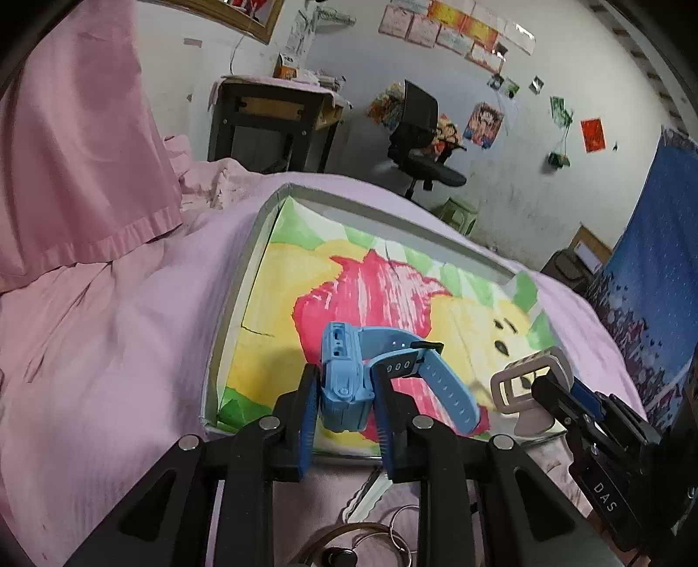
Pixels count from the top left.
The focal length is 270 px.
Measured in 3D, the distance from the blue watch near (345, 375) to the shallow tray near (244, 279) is 10 cm.
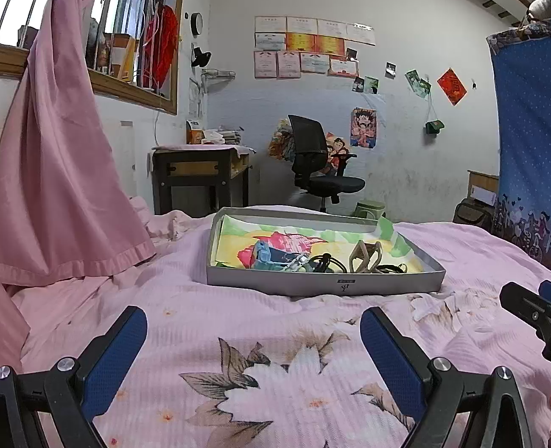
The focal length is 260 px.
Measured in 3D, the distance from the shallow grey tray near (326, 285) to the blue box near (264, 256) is 8 cm.
